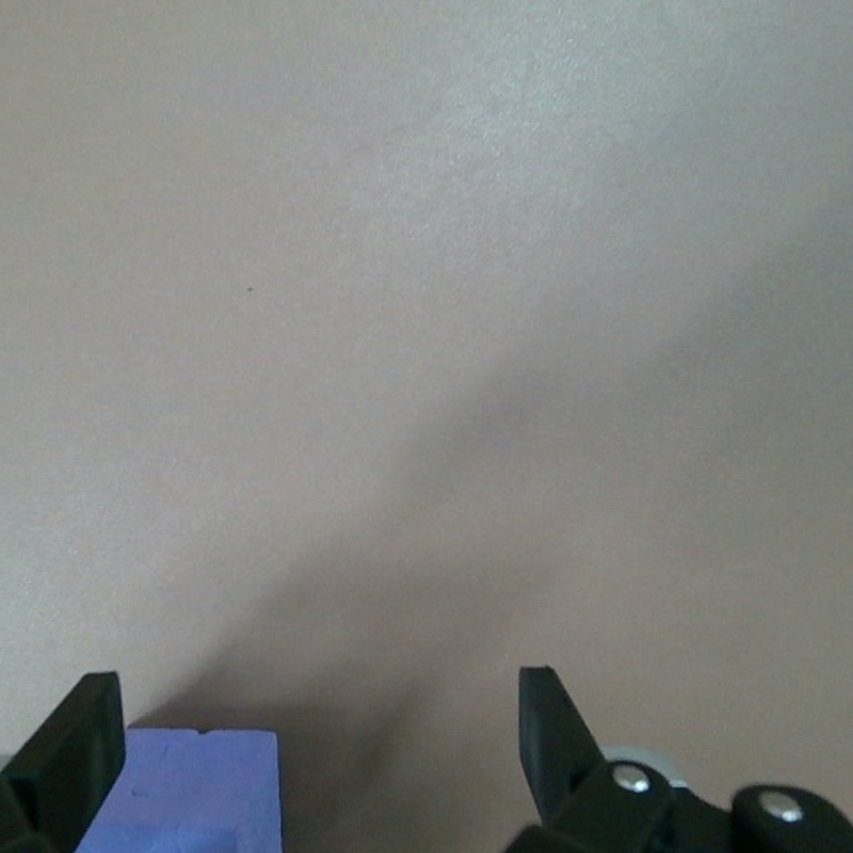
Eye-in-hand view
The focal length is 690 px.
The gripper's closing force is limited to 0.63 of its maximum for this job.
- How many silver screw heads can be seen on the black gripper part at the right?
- There are two silver screw heads.
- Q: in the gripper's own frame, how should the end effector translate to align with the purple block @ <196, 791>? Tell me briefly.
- Just 0.045 metres left and 0.066 metres down.
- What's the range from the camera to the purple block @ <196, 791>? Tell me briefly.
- I'd say 0.224 metres.
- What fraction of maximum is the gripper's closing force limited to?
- The closing force is limited to 0.63 of its maximum.
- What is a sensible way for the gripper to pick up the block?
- Center it between the fingers, then close gently.
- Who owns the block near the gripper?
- The photo can't tell.
